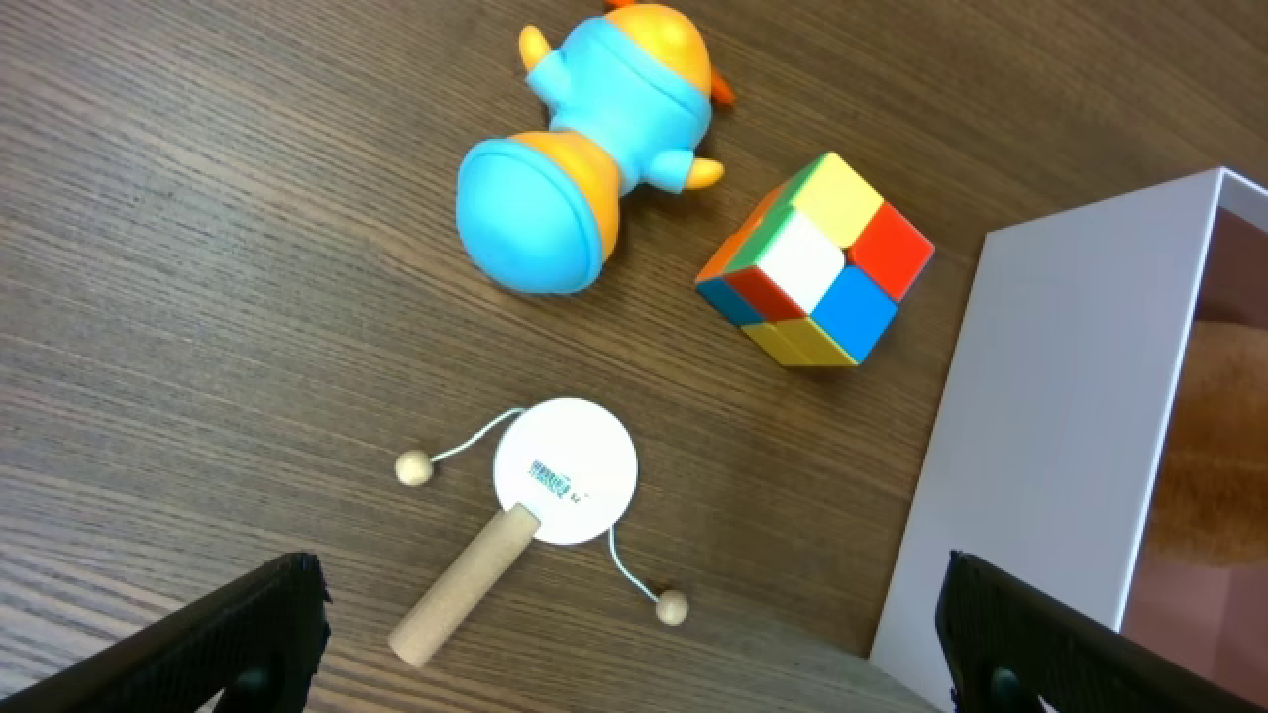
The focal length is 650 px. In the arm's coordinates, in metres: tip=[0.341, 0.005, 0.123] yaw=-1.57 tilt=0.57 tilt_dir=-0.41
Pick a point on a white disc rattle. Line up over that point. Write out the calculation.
White disc rattle: pixel (565, 462)
Going straight down, the gripper lands at: (535, 479)
Offset right in the picture ≈ 0.010 m
Offset up in the picture ≈ 0.006 m
Picture right, in the arm's axes = (cos(yaw), sin(yaw)) = (cos(-1.57), sin(-1.57)) = (0.001, -1.000)
Picture up, in the arm's axes = (-sin(yaw), cos(yaw)) = (1.000, 0.001)
Move = offset right × picture right + offset up × picture up = 0.010 × (0.001, -1.000) + 0.006 × (1.000, 0.001) = (0.006, -0.010) m
Goal = tip + move = (0.341, 0.005) + (0.006, -0.010) = (0.347, -0.005) m
Distance to move = √(0.006² + (-0.010)²) = 0.012 m
Lined up already (within 0.02 m)? 0.012 < 0.02, so yes
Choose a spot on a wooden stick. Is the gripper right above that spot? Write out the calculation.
Wooden stick: pixel (504, 537)
Going straight down, the gripper lands at: (535, 479)
Offset right in the picture ≈ -0.010 m
Offset up in the picture ≈ -0.018 m
Picture right, in the arm's axes = (cos(yaw), sin(yaw)) = (cos(-1.57), sin(-1.57)) = (0.001, -1.000)
Picture up, in the arm's axes = (-sin(yaw), cos(yaw)) = (1.000, 0.001)
Move = offset right × picture right + offset up × picture up = -0.010 × (0.001, -1.000) + (-0.018) × (1.000, 0.001) = (-0.018, 0.010) m
Goal = tip + move = (0.341, 0.005) + (-0.018, 0.010) = (0.323, 0.015) m
Distance to move = √((-0.018)² + 0.010²) = 0.021 m
Lined up (within 0.02 m)? 0.021 ≥ 0.02, so no
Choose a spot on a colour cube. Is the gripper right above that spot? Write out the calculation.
Colour cube: pixel (807, 278)
Going straight down, the gripper lands at: (535, 479)
Offset right in the picture ≈ 0.079 m
Offset up in the picture ≈ 0.067 m
Picture right, in the arm's axes = (cos(yaw), sin(yaw)) = (cos(-1.57), sin(-1.57)) = (0.001, -1.000)
Picture up, in the arm's axes = (-sin(yaw), cos(yaw)) = (1.000, 0.001)
Move = offset right × picture right + offset up × picture up = 0.079 × (0.001, -1.000) + 0.067 × (1.000, 0.001) = (0.067, -0.079) m
Goal = tip + move = (0.341, 0.005) + (0.067, -0.079) = (0.408, -0.074) m
Distance to move = √(0.067² + (-0.079)²) = 0.104 m
Lined up (within 0.02 m)? 0.104 ≥ 0.02, so no
